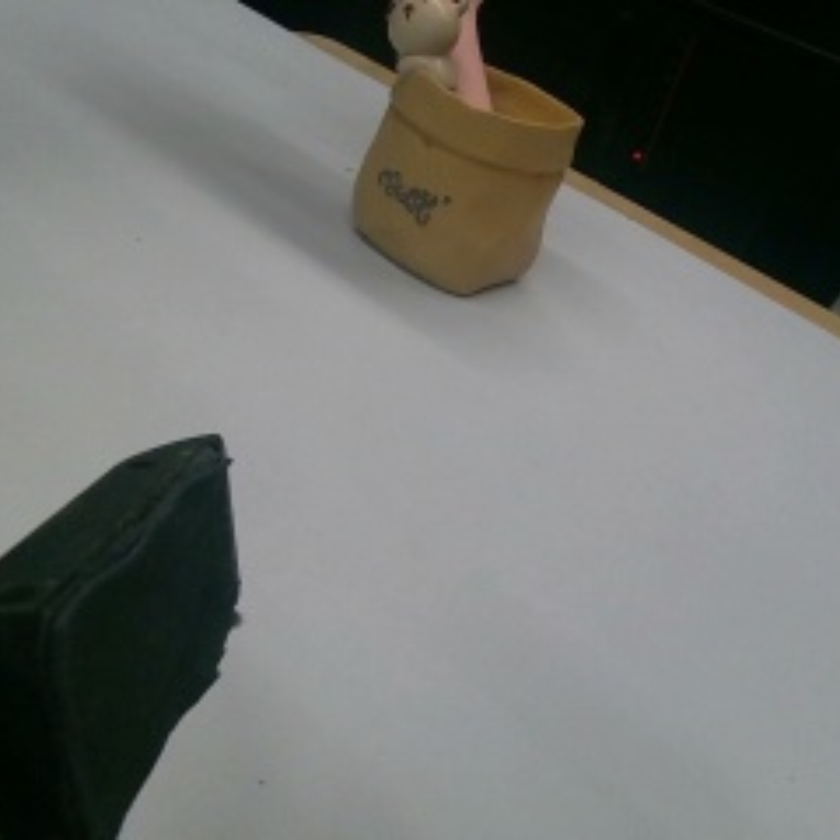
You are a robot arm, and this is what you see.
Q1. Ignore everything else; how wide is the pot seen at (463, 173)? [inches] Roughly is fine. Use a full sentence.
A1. From the image, the width of the pot seen at (463, 173) is estimated at 3 inches.

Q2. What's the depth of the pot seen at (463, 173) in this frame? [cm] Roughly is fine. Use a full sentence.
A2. Along the camera's viewing axis, the pot seen at (463, 173) is 29 centimeters out.

